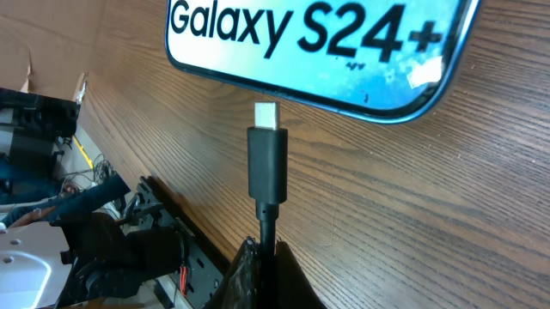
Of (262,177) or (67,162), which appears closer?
(262,177)

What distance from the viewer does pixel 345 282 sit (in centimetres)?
26.7

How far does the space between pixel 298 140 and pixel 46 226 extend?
0.871 ft

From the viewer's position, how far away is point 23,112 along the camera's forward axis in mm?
3176

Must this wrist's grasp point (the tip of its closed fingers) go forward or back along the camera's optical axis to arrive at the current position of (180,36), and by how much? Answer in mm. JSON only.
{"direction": "back", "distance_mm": 17}

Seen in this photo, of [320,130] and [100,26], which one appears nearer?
[320,130]

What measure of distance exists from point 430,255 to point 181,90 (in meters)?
0.400

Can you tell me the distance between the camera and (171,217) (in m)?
0.399

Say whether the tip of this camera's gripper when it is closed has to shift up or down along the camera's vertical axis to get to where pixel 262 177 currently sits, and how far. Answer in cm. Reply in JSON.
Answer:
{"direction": "up", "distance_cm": 2.8}

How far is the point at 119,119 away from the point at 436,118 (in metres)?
0.582

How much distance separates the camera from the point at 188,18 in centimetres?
7.5

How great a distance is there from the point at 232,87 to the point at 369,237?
0.250 m

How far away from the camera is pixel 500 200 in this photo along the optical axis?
200 millimetres

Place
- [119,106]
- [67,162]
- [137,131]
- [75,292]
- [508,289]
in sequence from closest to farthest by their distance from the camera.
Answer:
[508,289] → [75,292] → [137,131] → [119,106] → [67,162]

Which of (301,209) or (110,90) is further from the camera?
(110,90)

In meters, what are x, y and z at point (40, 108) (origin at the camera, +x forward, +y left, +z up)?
(3.248, 2.730, 0.528)

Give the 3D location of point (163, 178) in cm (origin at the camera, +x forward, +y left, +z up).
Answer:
(47.0, 18.4, -4.3)

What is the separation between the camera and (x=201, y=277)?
35.0 cm

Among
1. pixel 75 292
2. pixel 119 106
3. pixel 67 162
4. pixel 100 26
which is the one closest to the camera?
pixel 75 292

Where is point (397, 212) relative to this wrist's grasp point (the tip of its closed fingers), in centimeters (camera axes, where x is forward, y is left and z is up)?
(14.7, -10.9, -1.7)

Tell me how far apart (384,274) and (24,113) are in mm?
4210

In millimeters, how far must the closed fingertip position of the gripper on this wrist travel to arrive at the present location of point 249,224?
258

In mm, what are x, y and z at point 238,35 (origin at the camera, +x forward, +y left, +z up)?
(65, 8, 28)

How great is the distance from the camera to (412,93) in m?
0.042

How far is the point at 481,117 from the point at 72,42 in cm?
84.9

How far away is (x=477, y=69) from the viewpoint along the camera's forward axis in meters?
0.212

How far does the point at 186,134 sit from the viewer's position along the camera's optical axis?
1.429 feet
